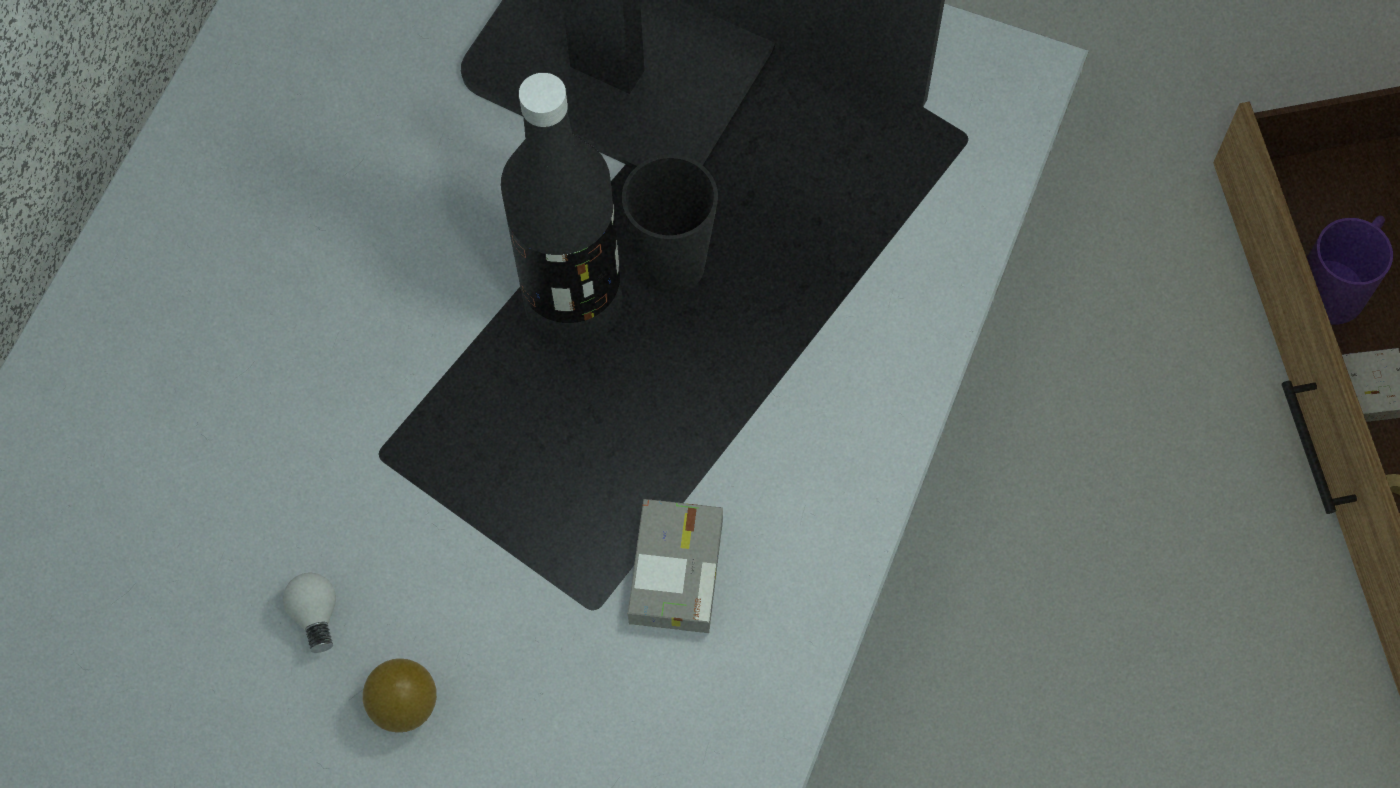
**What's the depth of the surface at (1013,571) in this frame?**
About 7.2 ft

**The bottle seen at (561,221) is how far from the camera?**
About 4.5 ft

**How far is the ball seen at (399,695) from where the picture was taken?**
About 4.6 ft

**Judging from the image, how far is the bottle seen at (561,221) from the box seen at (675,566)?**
About 0.9 ft

